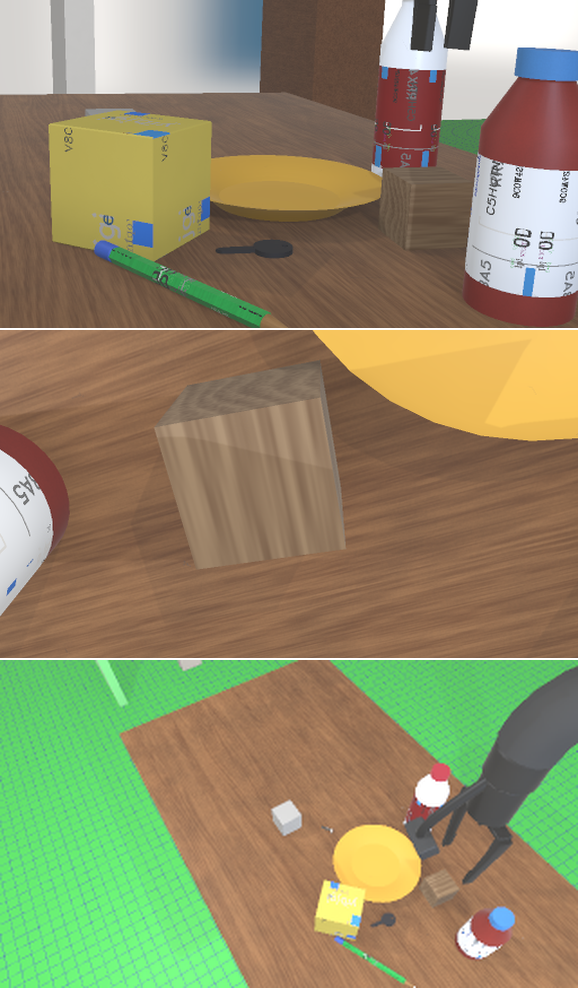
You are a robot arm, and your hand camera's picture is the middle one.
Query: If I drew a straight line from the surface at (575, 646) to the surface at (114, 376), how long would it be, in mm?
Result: 189 mm
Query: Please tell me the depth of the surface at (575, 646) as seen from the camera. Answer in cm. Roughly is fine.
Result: 22 cm
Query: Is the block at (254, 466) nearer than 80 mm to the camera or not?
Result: no
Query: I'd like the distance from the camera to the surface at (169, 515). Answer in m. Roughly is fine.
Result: 0.21 m
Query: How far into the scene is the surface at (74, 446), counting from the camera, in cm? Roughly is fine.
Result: 20 cm
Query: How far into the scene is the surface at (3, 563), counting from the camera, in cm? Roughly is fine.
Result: 16 cm
